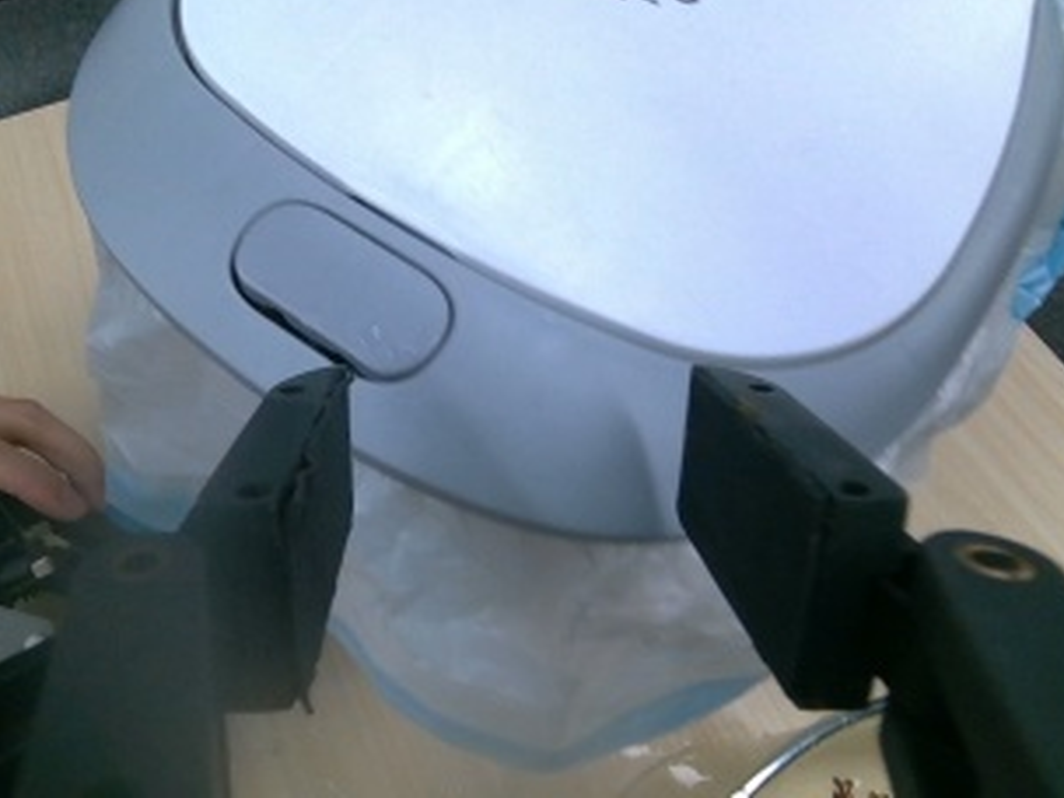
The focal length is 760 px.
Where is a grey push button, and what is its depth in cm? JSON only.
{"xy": [348, 295], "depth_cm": 12.8}
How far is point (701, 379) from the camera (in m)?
0.09
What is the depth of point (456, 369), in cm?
12.3
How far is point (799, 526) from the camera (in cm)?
7.2
